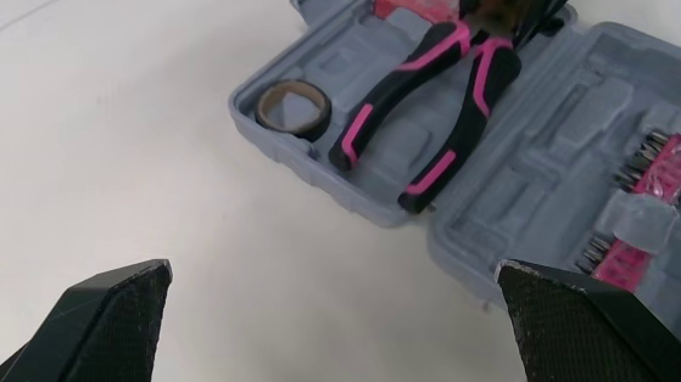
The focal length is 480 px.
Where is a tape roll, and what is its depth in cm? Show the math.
Location: (313, 127)
Edges: (260, 97), (330, 117)
Span in pixels = sqrt((330 - 260)^2 + (117 - 97)^2) = 73 px
Real span ≈ 4.2 cm
Depth = focal length * real span / span in pixels = 480 * 4.2 / 73 = 27.6 cm
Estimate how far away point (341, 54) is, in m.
0.29
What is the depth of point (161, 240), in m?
0.24
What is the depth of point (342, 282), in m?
0.22
